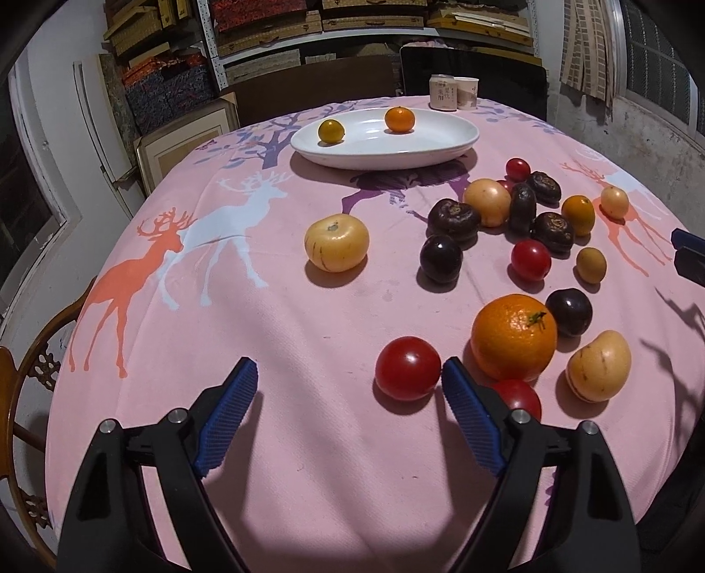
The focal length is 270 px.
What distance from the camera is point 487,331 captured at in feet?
0.367

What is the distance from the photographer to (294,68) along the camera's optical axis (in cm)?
100.7

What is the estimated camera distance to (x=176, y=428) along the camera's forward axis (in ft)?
0.200

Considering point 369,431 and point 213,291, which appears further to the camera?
point 213,291

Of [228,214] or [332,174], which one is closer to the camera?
[228,214]

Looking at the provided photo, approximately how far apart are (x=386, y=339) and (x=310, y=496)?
0.300 ft

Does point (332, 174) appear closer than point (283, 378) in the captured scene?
No

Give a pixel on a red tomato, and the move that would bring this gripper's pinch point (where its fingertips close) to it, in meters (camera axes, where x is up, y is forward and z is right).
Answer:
[408,368], offset (0.002, -0.021, 0.025)

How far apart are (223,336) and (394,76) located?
151.4cm

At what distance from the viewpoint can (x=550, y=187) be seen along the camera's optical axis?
0.694ft

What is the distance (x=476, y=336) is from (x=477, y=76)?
1681 millimetres

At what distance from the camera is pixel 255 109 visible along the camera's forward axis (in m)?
1.109

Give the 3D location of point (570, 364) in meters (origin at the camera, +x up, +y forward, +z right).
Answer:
(-0.037, 0.100, 0.113)

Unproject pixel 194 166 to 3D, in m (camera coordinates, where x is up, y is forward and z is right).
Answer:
(0.240, 0.423, -0.299)

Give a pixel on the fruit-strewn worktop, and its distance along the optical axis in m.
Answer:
[287,318], 0.157 m

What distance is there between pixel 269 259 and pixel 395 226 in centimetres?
10.4

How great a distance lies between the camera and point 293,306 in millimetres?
167

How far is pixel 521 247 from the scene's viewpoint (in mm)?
154

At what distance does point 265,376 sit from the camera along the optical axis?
5.31 inches
